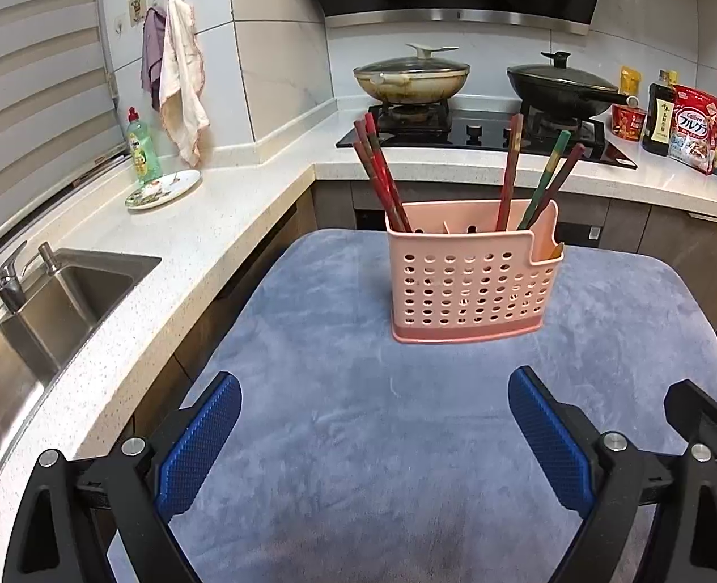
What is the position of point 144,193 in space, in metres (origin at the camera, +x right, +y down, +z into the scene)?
(-0.536, -0.236, 0.727)

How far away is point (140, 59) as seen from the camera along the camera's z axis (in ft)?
2.093

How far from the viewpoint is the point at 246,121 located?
0.712m

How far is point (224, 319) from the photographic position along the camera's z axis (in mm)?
504

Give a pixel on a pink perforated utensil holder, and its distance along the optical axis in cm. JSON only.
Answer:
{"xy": [470, 279], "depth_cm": 33.2}

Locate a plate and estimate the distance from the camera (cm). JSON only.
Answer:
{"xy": [164, 189], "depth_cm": 72.5}

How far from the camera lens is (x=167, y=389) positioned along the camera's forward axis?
39.2 centimetres

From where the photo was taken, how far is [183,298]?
1.343 ft

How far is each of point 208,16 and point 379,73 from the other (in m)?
0.447

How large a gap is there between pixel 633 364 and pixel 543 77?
0.695 meters

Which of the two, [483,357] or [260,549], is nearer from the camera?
[260,549]

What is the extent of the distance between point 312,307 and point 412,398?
7.39 inches

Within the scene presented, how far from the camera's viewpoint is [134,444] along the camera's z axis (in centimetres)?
7.0

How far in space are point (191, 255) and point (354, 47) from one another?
1.002m

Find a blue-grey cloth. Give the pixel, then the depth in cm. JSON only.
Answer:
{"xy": [371, 442], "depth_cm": 30.9}

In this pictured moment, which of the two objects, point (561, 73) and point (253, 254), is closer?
point (253, 254)

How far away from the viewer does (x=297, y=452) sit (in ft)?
1.003

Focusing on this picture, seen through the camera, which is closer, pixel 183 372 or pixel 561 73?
pixel 183 372

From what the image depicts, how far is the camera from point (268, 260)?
60.4cm

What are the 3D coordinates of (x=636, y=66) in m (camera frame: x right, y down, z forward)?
(0.994, -0.789, 0.742)

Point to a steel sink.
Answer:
[24,334]
